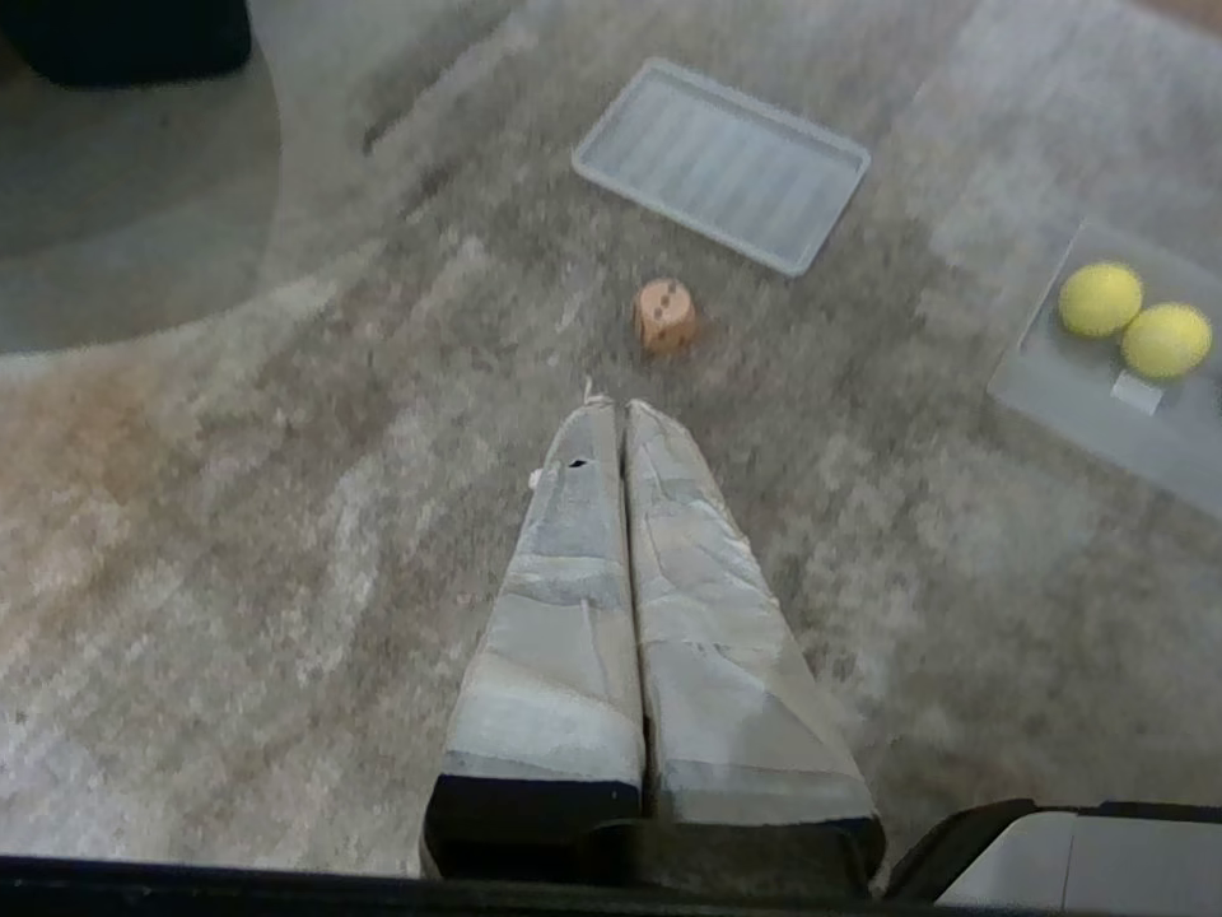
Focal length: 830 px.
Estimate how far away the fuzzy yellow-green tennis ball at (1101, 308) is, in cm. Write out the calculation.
True size: about 6.8 cm
Edges: (1101, 263), (1101, 336)
Size in the image = 336 - 263 = 73 px
Depth = focal length * true size / size in the image = 830 * 6.8 / 73 = 77.3 cm
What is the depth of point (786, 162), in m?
0.875
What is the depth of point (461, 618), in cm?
69.4
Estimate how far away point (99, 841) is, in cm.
62.8
